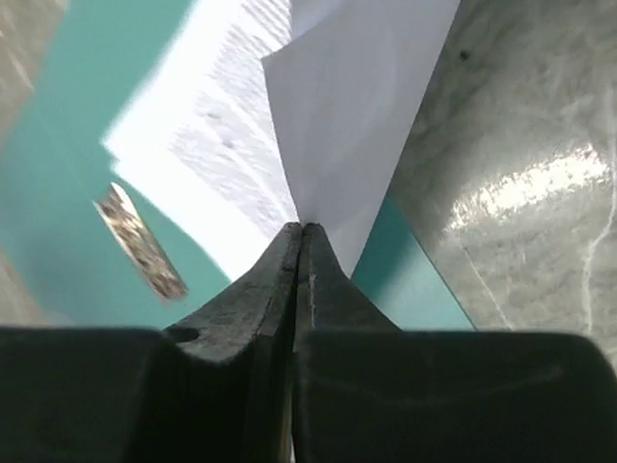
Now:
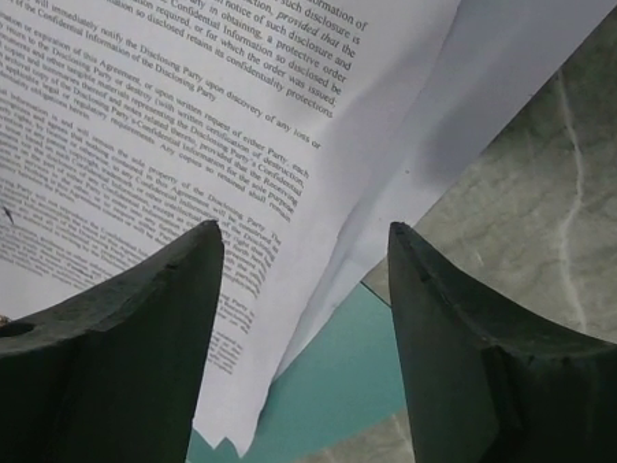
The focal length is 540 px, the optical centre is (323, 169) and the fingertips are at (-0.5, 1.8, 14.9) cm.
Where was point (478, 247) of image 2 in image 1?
[525, 248]
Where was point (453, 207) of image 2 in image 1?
[514, 213]
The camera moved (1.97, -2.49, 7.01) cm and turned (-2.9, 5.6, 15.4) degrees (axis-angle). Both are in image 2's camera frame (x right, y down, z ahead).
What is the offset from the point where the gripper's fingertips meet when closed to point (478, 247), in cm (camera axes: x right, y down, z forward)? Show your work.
In image 1: (525, 248)
Lens distortion: small
Without the rotation = (525, 248) rotated by (2.9, -5.6, -15.4) degrees = (476, 171)
Disparity in y = 171 - 247 = -76 px
Pixels from centre = 171 - 169 = 2 px
Depth = (focal length * move down - pixels from centre * move ahead) / disparity = (540 * (-2.49) - 2 * 7.01) / (-76) = (-1344.6 - 14.02) / (-76) = -1358.62 / (-76) = 17.9 cm
Right of the camera = (x - centre x) * depth / focal length = (478 - 323) * 17.9 / 540 = 5.1 cm
Down from the camera = (y - centre y) * depth / focal length = (247 - 169) * 17.9 / 540 = 2.6 cm
Offset = (right, down, depth) - fingertips = (5.1, 2.6, 17.9) - (-0.5, 1.8, 14.9) = (5.6, 0.8, 3.0) cm
Is that point where the fingertips would close? no
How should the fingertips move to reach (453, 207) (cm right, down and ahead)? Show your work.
In image 1: (514, 213)
Lens distortion: small
Without the rotation = (514, 213) rotated by (2.9, -5.6, -15.4) degrees = (458, 141)
Disparity in y = 141 - 207 = -66 px
Pixels from centre = 141 - 169 = -28 px
Depth = (focal length * move down - pixels from centre * move ahead) / disparity = (540 * (-2.49) - (-28) * 7.01) / (-66) = (-1344.6 - (-196.28)) / (-66) = -1148.32 / (-66) = 17.4 cm
Right of the camera = (x - centre x) * depth / focal length = (453 - 323) * 17.4 / 540 = 4.2 cm
Down from the camera = (y - centre y) * depth / focal length = (207 - 169) * 17.4 / 540 = 1.2 cm
Offset = (right, down, depth) - fingertips = (4.2, 1.2, 17.4) - (-0.5, 1.8, 14.9) = (4.7, -0.6, 2.5) cm
Is that point where the fingertips would close? no
